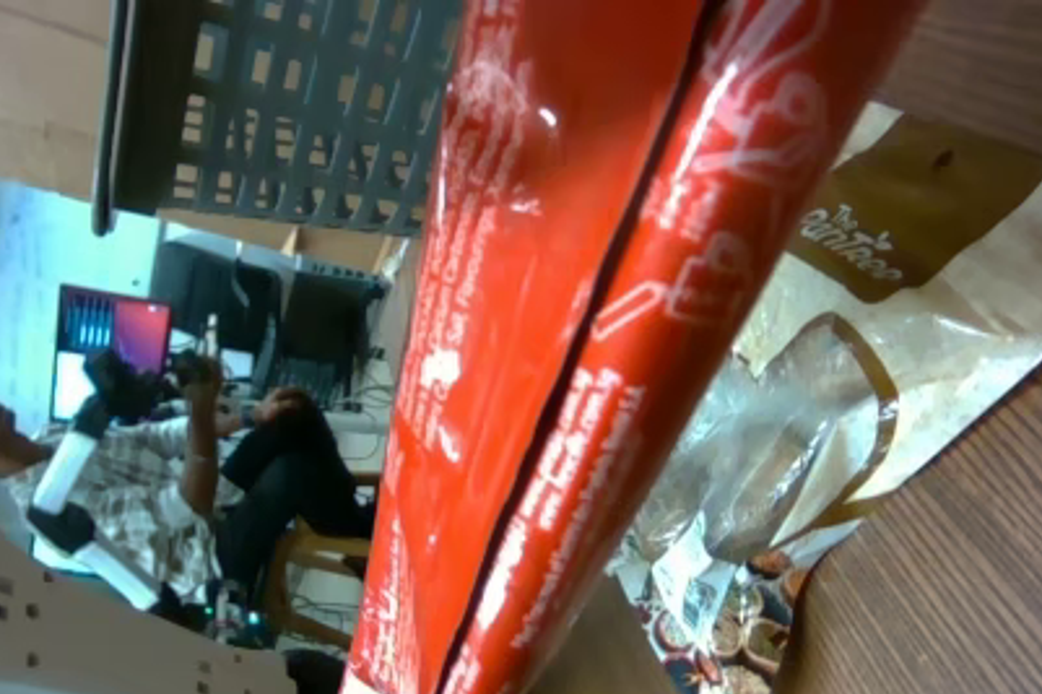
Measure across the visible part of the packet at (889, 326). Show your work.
Physical size ~ 20.9 cm
Edges: (640, 616), (1037, 156)
Size in the image = sqrt((1037 - 640)**2 + (616 - 156)**2) = 608 px
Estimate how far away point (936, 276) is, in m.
0.254
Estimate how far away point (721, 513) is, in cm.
31.3
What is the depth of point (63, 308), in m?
2.675
